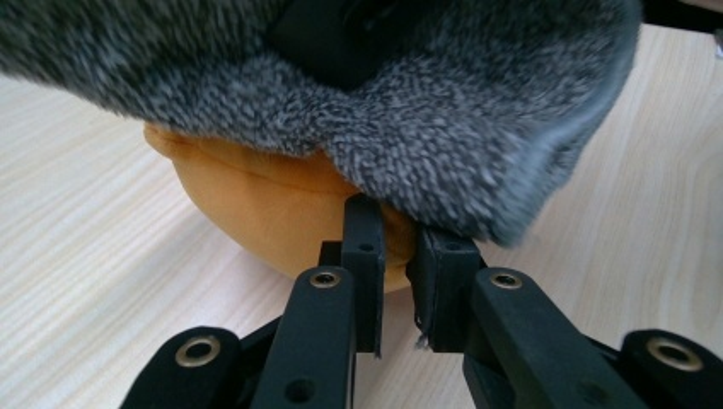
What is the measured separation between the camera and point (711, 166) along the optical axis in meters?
0.208

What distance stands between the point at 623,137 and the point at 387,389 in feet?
0.686

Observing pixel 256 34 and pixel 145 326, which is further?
pixel 145 326

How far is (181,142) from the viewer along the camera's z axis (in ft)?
0.436

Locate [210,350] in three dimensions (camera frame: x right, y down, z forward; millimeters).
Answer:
(-25, 24, 60)

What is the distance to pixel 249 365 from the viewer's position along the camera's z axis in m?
0.064

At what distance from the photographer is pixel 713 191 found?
19.5cm

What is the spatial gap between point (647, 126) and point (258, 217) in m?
0.248

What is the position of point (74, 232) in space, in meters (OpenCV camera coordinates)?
(-0.157, 0.015, 0.201)

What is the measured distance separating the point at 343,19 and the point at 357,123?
24mm

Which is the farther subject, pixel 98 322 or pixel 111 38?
pixel 98 322

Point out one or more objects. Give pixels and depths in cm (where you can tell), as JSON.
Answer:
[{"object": "grey cloth", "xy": [425, 126]}, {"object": "orange plush toy", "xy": [271, 203], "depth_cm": 12.3}]

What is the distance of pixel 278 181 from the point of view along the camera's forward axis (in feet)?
0.383

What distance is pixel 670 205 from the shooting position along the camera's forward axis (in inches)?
7.52

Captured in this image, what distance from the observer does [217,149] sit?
0.426ft

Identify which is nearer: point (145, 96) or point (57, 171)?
point (145, 96)

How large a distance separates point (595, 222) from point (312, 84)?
0.166 m

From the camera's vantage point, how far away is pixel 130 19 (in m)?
0.082
